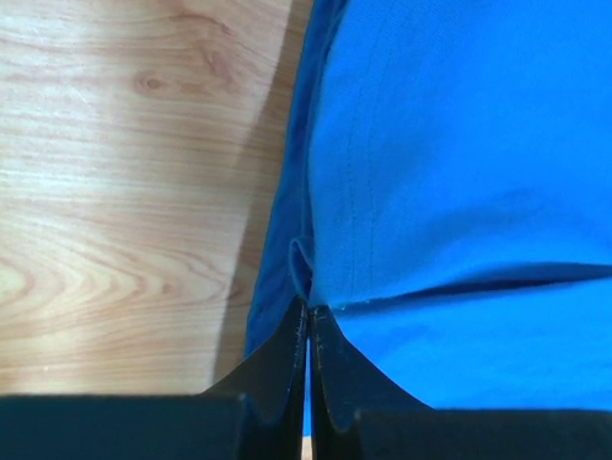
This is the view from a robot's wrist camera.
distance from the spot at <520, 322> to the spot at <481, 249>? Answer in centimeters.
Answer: 5.9
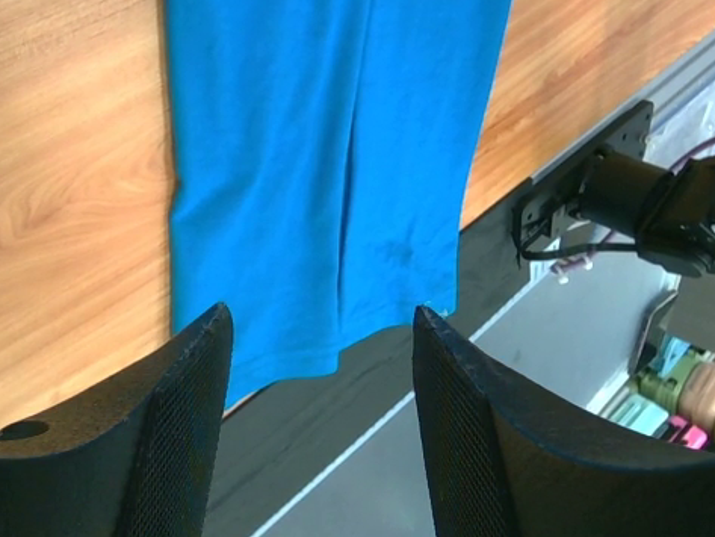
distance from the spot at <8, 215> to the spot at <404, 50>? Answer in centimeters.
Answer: 20.6
